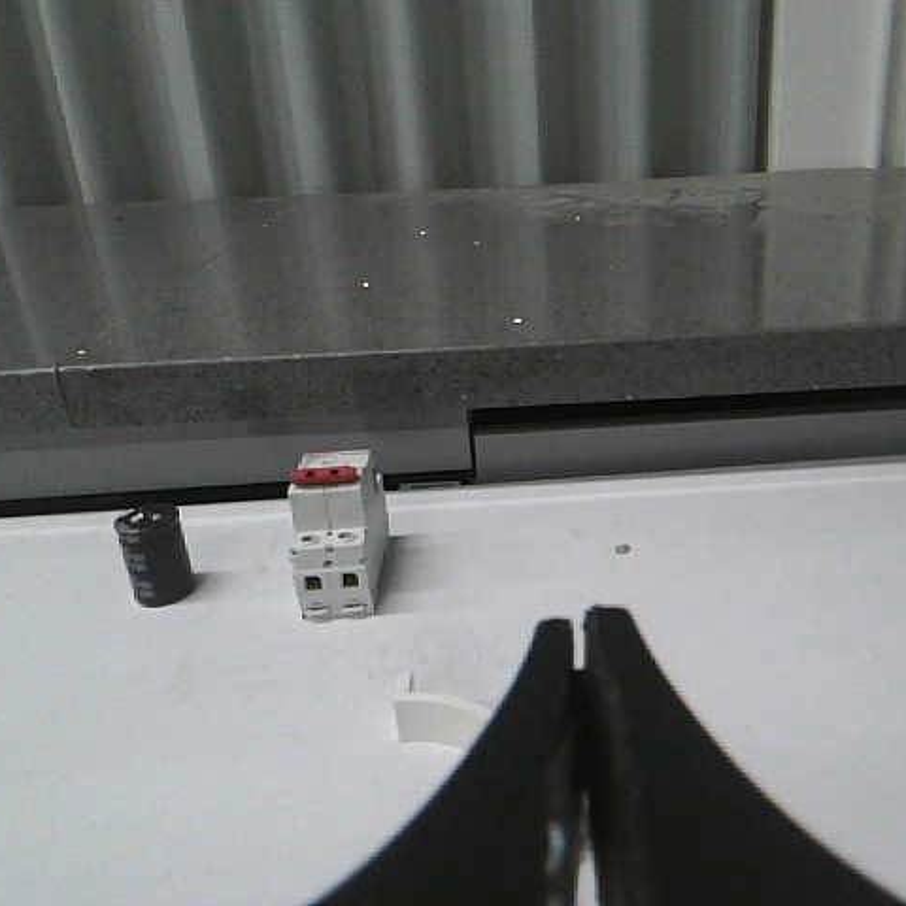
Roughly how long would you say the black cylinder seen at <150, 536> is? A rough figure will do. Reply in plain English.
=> I'd guess 0.05 metres.
